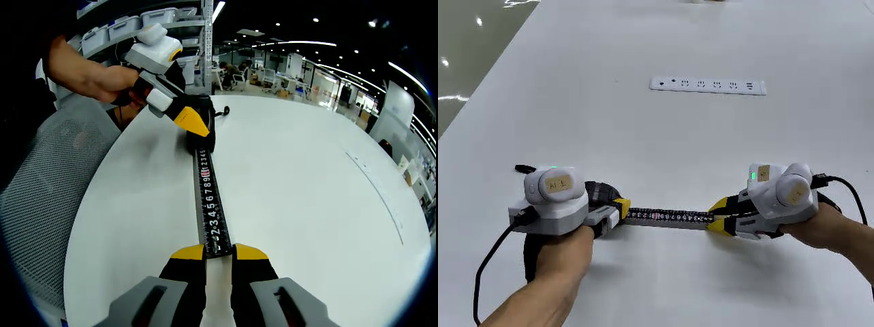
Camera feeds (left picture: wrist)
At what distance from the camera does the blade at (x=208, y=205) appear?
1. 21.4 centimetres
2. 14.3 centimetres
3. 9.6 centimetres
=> 2
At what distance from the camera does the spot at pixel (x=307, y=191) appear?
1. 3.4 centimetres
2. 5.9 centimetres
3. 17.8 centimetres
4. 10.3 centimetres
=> 3
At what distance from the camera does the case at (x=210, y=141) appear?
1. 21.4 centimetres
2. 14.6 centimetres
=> 1
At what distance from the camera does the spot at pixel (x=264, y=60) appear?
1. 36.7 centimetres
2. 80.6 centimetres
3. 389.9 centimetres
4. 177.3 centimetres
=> 3
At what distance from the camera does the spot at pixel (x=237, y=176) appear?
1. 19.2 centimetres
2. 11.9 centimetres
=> 1
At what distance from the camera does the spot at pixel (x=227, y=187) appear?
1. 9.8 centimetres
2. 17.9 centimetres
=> 2
